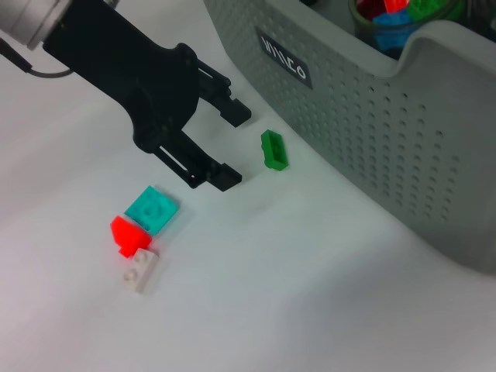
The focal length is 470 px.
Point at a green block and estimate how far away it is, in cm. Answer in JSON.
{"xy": [273, 149], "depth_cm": 37.0}
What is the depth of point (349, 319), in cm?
31.0
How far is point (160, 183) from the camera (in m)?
0.406
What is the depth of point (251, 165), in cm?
39.0
